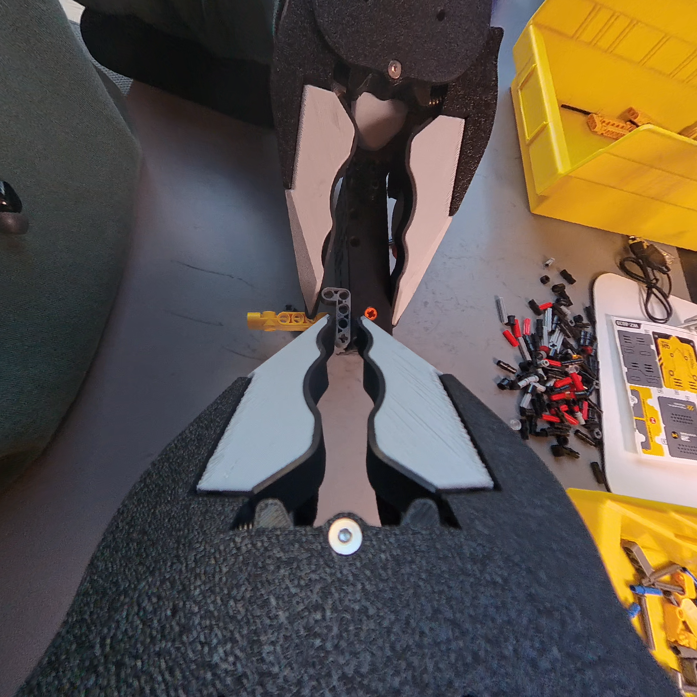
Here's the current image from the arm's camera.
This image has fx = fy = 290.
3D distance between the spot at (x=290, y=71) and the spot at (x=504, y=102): 35.1 centimeters
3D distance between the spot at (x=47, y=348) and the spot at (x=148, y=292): 6.4 centimeters
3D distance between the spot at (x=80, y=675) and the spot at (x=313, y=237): 14.5 centimeters
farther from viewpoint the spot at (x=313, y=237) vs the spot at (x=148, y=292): the spot at (x=148, y=292)
